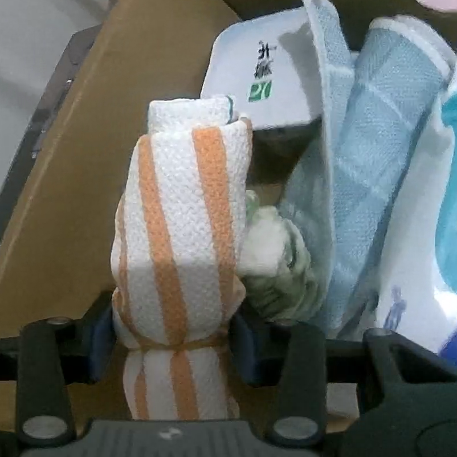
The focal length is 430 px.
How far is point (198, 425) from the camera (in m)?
0.06
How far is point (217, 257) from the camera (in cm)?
11.0
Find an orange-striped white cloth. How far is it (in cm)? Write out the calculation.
Location: (181, 213)
Endpoints: (112, 254), (236, 260)
Size in the image = √((236 − 112)² + (260 − 254)²) = 124 px
Physical size ≈ 3.4 cm
Distance from the camera = focal length × physical size ÷ size in the image = 430 × 3.4 ÷ 124 = 11.8 cm
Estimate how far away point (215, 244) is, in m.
0.11
